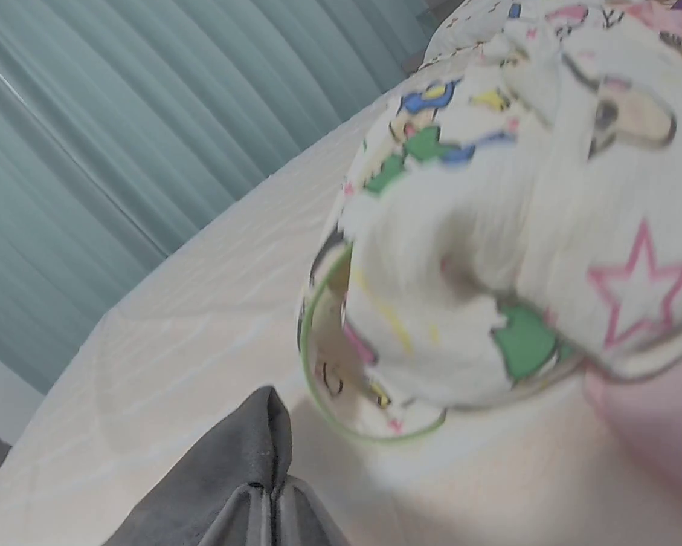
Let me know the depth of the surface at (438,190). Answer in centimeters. 8.1 cm.
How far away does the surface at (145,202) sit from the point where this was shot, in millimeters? Approximately 1242 mm.
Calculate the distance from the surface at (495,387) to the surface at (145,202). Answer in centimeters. 152.3 cm or so.
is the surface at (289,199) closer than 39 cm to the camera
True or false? False
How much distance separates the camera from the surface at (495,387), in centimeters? I'd say 8.5 cm.
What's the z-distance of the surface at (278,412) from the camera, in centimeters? That's 11.9 cm.
